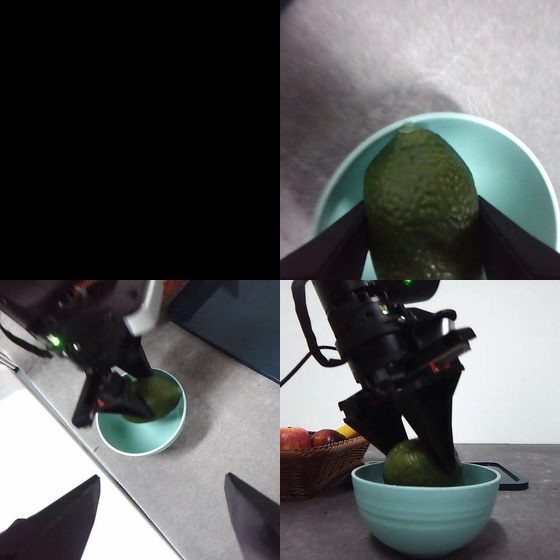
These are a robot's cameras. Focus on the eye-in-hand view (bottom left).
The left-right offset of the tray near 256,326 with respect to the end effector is 13.6 cm to the right.
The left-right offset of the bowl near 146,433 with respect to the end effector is 2.3 cm to the left.
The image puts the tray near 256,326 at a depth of 38.0 cm.
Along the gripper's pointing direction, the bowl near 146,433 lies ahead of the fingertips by 23.2 cm.
